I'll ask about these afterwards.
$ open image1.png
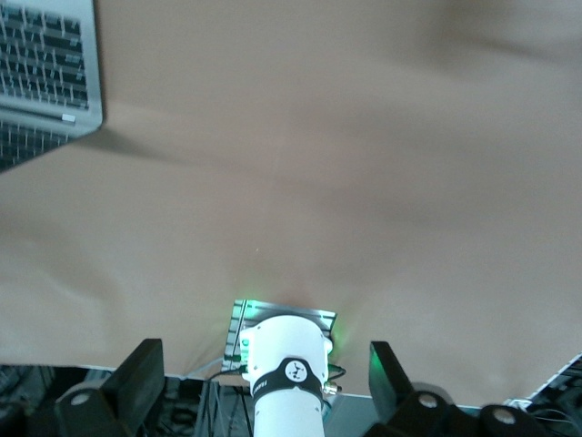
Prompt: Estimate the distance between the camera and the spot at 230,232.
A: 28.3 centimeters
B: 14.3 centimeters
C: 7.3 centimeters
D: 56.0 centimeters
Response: D

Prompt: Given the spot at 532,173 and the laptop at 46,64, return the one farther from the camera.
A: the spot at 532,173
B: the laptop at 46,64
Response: A

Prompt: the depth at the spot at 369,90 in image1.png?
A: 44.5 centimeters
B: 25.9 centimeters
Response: A

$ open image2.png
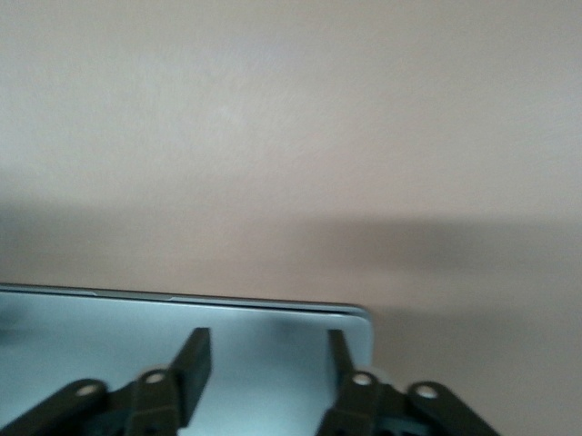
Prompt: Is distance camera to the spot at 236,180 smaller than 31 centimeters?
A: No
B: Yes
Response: B

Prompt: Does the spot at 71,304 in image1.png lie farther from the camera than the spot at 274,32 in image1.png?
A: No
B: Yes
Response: B

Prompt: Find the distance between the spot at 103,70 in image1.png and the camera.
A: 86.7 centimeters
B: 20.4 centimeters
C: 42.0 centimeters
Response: C

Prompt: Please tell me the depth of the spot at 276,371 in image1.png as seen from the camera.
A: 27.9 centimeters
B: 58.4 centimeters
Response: B

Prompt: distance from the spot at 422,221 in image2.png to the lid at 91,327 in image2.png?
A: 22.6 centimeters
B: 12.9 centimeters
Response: A

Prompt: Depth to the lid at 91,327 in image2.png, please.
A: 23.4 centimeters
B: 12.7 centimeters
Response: A

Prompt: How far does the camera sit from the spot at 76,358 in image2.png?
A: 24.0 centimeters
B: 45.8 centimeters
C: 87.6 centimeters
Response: A

